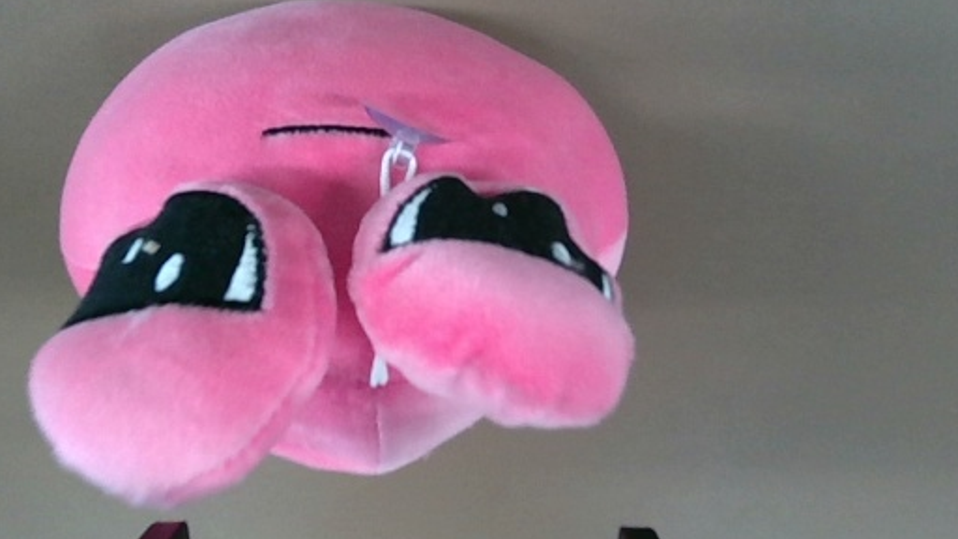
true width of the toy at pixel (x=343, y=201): 17.0 cm.
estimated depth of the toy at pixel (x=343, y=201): 16.8 cm.
